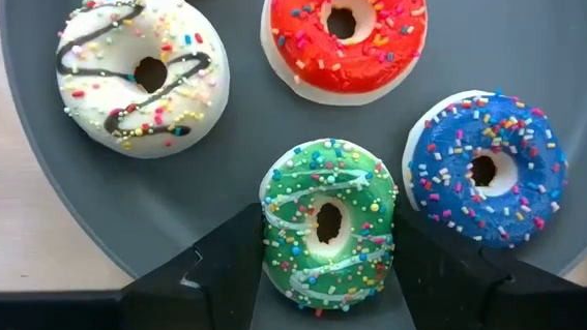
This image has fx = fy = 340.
The distance from the camera to the spot at 179,214 is eleven centimetres.
The distance from the camera to the spot at 131,113 is ten centimetres.
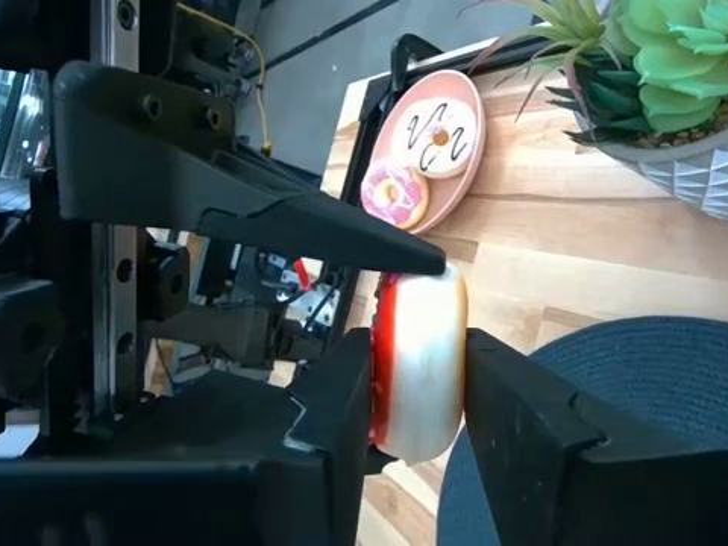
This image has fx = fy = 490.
The distance from the camera to the spot at 52,188 is eleven centimetres.
The distance from the camera to the spot at 87,385 is thirteen centimetres.
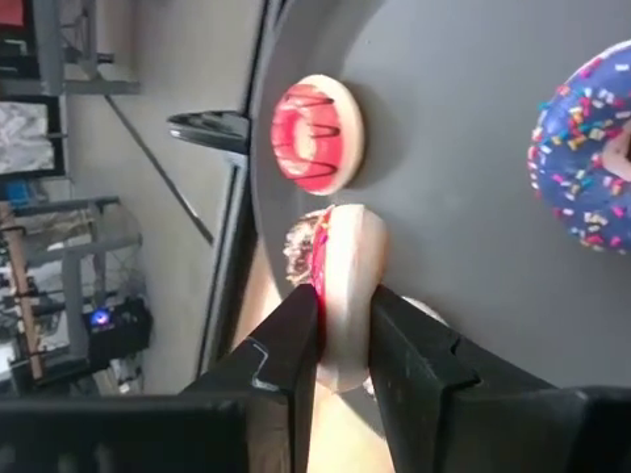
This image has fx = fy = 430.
The distance from the camera to the spot at 143,361 is four hundred twelve centimetres.
The distance from the camera to the spot at 13,74 is two hundred forty-seven centimetres.
